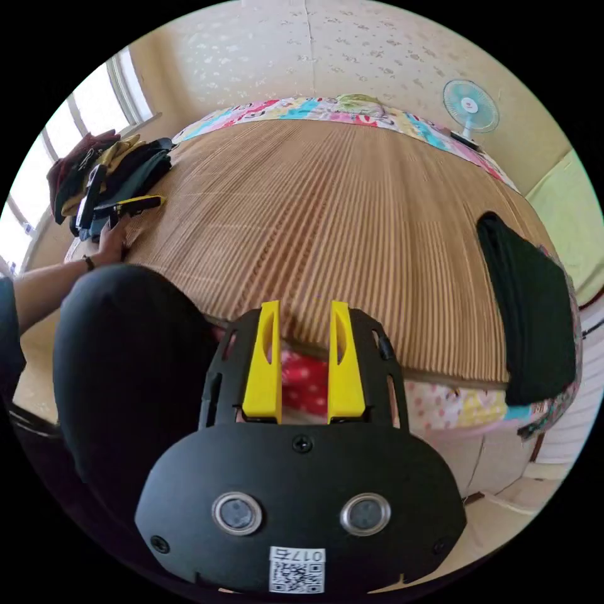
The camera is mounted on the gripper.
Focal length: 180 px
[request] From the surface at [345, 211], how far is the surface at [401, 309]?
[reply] Around 17.0 centimetres
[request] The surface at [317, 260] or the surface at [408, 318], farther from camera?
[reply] The surface at [317, 260]
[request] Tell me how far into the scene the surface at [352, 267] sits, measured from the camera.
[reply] Around 21.1 centimetres
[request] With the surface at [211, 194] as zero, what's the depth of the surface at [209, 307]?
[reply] Around -8.9 centimetres
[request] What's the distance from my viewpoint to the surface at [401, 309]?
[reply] Around 18.9 centimetres
